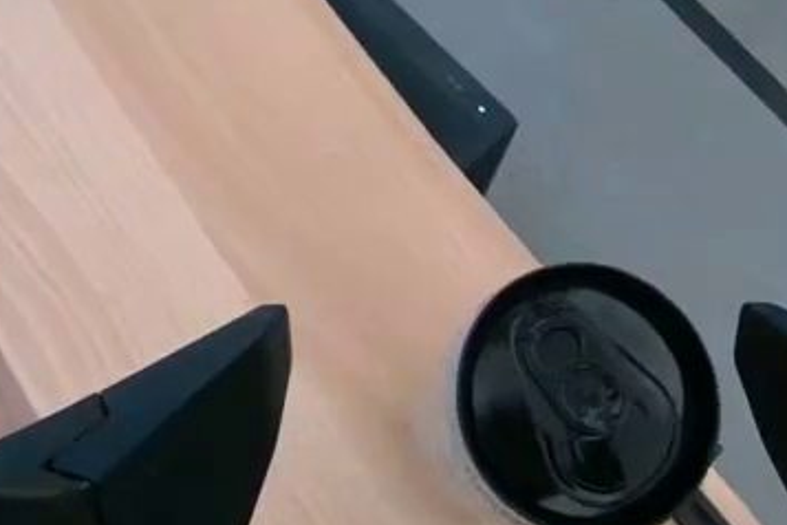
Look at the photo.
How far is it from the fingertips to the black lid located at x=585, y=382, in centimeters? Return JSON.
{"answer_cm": 4.4}
